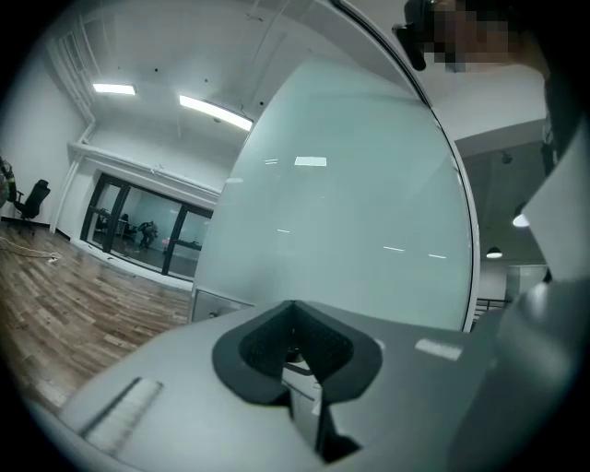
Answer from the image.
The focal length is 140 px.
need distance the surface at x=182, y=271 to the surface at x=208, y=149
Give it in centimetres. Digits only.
272
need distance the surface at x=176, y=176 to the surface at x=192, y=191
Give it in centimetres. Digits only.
44
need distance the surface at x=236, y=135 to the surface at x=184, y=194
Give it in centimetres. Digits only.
164
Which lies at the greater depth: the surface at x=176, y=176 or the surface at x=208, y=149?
surface at x=208, y=149
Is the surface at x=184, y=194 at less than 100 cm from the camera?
No
